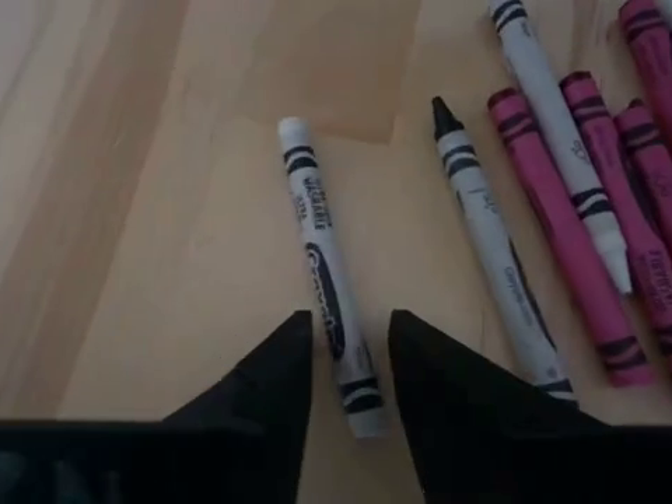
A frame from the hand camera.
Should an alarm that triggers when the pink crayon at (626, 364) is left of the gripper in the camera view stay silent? yes
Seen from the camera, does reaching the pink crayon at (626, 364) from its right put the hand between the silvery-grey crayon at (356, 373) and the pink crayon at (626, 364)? no
